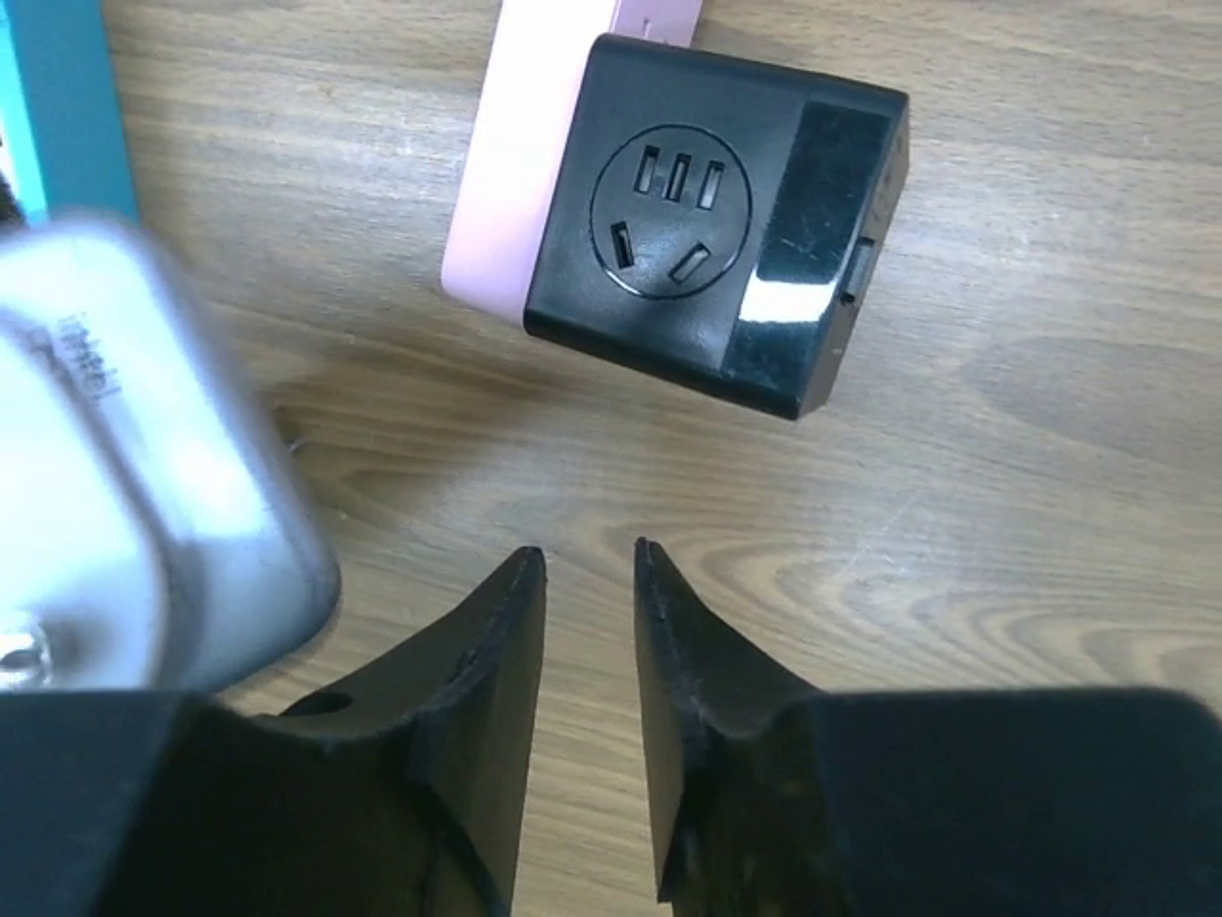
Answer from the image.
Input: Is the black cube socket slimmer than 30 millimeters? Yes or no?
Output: no
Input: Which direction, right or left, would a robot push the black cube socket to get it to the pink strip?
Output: left
